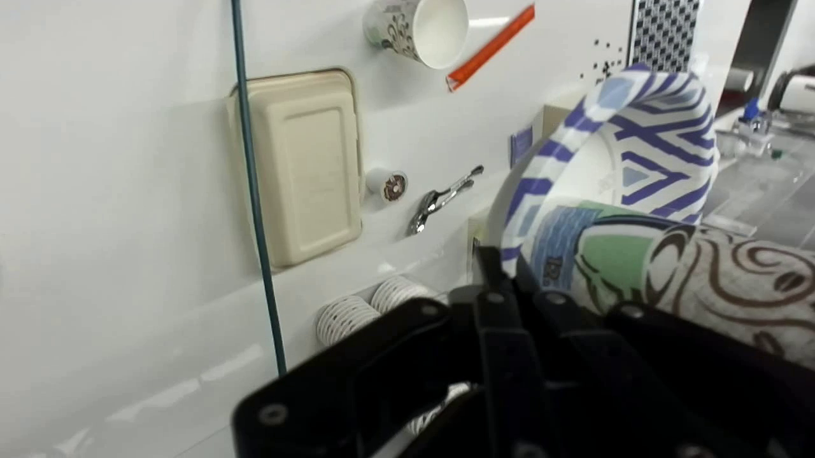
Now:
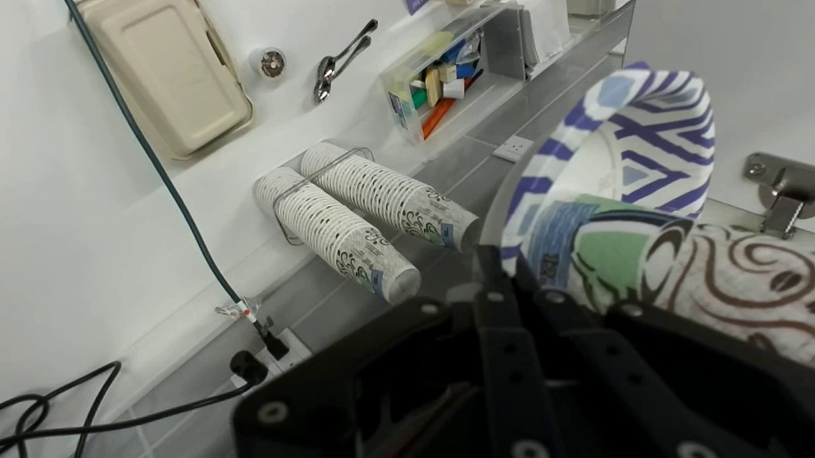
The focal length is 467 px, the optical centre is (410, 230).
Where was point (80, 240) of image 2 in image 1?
[110, 345]
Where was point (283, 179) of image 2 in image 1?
[360, 311]
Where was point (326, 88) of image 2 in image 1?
[423, 221]
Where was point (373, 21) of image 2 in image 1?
[480, 167]
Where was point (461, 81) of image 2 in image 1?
hidden
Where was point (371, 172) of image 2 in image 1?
hidden
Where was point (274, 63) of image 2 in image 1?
[396, 187]
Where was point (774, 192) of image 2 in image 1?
out of view
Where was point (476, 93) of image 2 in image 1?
hidden
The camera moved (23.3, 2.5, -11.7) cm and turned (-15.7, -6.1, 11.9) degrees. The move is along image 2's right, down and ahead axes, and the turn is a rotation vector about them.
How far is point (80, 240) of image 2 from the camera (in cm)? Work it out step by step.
Same point in image 1: (110, 345)
Lens distortion: small
Corrected for the turn = (110, 345) rotated by (15.7, 6.1, -11.9) degrees = (201, 261)
Shift in x = 201 − 80 = 121 px
Pixels from centre = 201 − 410 = -209 px
Depth = (focal length × move right − pixels from centre × move ahead) ÷ shift = (467 × 23.3 − (-209) × (-11.7)) ÷ 121 = (10881.1 − 2445.3) ÷ 121 = 8435.8 ÷ 121 = 69.7 cm
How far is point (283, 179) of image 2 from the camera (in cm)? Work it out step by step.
Same point in image 1: (360, 311)
Lens distortion: small
Corrected for the turn = (360, 311) rotated by (15.7, 6.1, -11.9) degrees = (414, 186)
Shift in x = 414 − 283 = 131 px
Pixels from centre = 414 − 410 = 4 px
Depth = (focal length × move right − pixels from centre × move ahead) ÷ shift = (467 × 23.3 − 4 × (-11.7)) ÷ 131 = (10881.1 − (-46.8)) ÷ 131 = 10927.9 ÷ 131 = 83.4 cm
